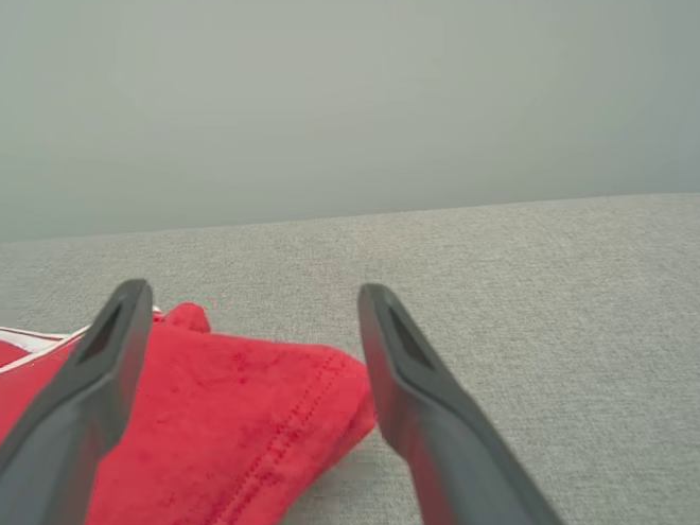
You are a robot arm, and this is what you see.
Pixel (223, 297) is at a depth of 32.1 cm.
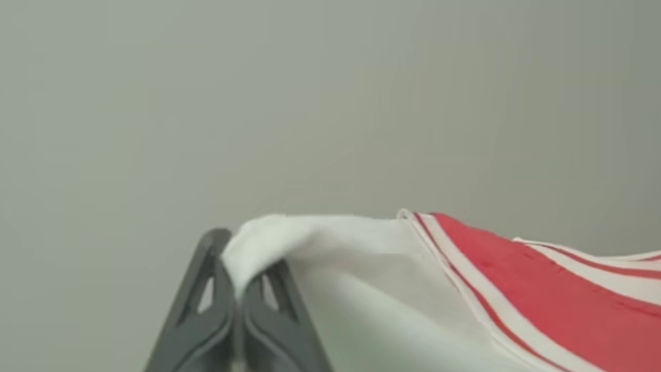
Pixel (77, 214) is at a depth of 40.6 cm.
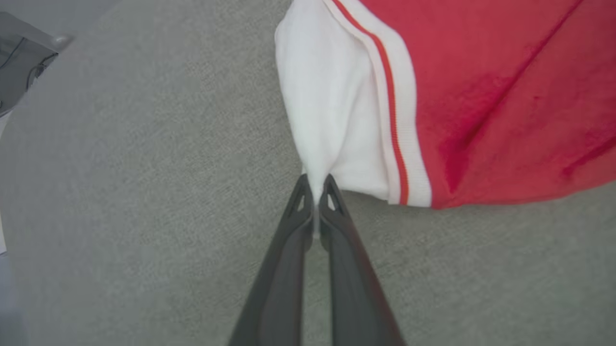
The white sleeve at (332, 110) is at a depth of 12.3 cm.
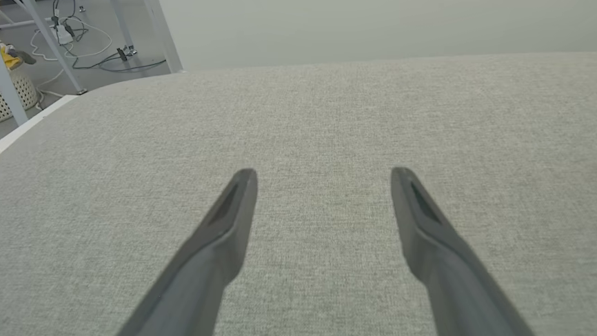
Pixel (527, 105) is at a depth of 25.6 cm.
